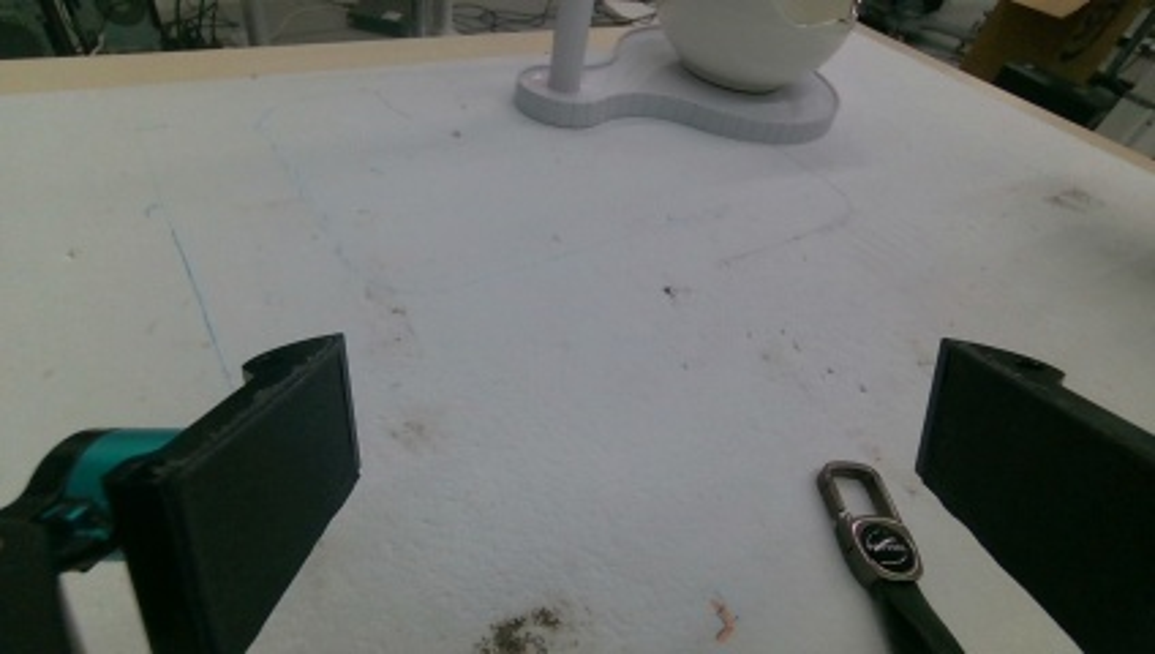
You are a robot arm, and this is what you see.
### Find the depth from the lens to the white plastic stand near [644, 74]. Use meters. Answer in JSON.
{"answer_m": 0.405}

